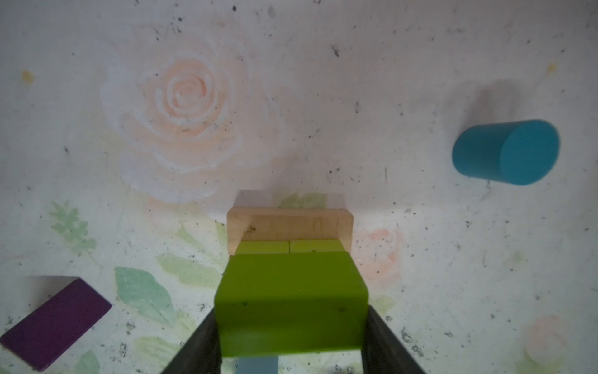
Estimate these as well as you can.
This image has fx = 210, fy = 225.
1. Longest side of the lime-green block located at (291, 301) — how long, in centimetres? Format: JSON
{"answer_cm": 5.9}
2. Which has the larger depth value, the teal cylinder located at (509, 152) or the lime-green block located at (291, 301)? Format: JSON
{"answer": "teal cylinder"}
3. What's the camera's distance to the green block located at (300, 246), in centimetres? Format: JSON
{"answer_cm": 11.6}
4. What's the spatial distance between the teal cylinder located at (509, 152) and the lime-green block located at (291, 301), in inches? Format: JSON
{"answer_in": 4.8}
